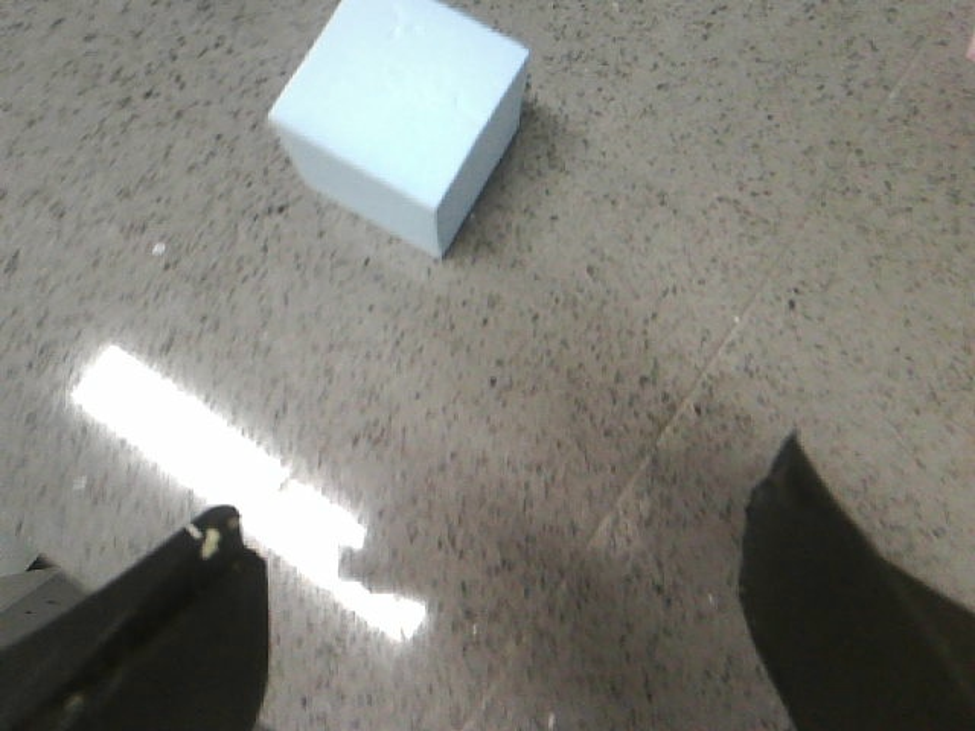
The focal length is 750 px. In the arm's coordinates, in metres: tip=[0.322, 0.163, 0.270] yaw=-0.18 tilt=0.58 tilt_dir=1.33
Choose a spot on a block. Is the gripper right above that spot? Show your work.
Block: pixel (398, 113)
Where the gripper would land: (484, 531)
Offset right in the picture ≈ -0.025 m
Offset up in the picture ≈ 0.125 m
Picture right, in the arm's axes = (cos(yaw), sin(yaw)) = (cos(-0.18), sin(-0.18)) = (0.984, -0.179)
Picture up, in the arm's axes = (-sin(yaw), cos(yaw)) = (0.179, 0.984)
Move = offset right * picture right + offset up * picture up = -0.025 * (0.984, -0.179) + 0.125 * (0.179, 0.984) = (-0.002, 0.127) m
New position = tip + move = (0.322, 0.163) + (-0.002, 0.127) = (0.320, 0.290) m
Length of the move = sqrt((-0.002)^2 + 0.127^2) = 0.127 m
Lined up (within 0.02 m)? 0.127 >= 0.02, so no
